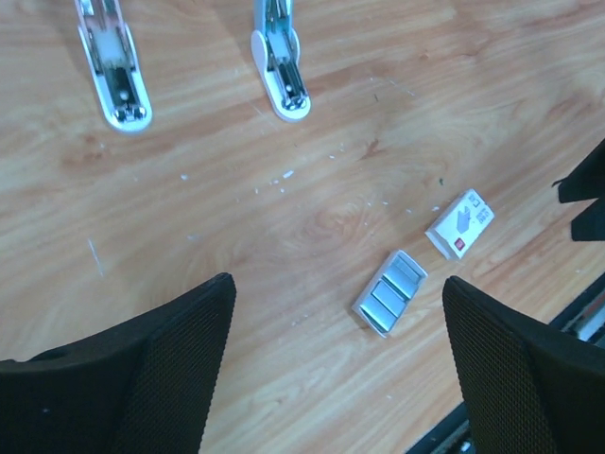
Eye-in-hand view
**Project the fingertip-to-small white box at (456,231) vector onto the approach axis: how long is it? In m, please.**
0.124m

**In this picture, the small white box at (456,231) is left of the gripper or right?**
Right

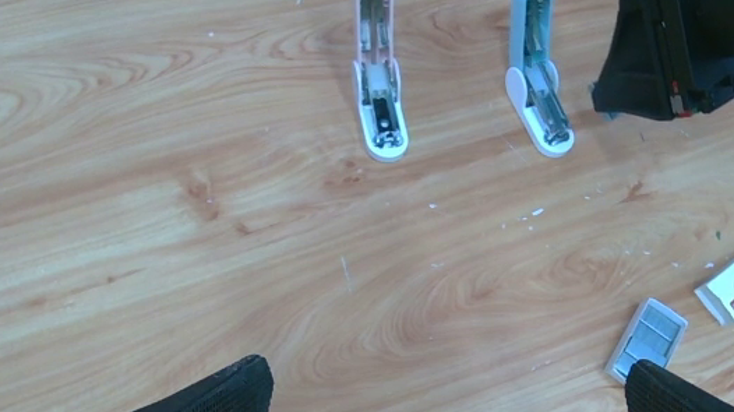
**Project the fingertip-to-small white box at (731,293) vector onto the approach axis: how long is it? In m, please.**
0.170m

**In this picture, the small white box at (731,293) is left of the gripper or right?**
Right

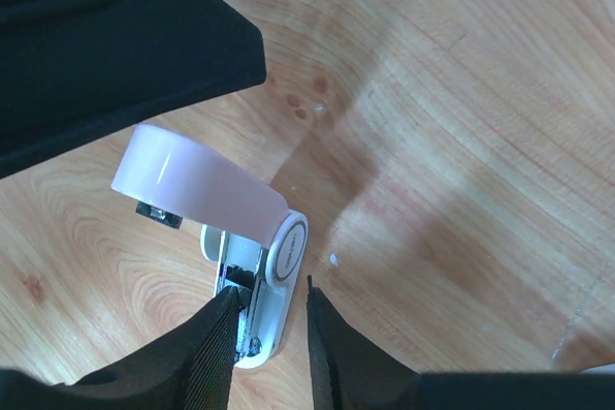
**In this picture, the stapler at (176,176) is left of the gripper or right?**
Left

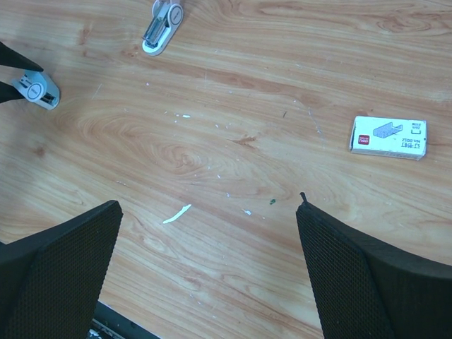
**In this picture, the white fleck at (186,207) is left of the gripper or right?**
Left

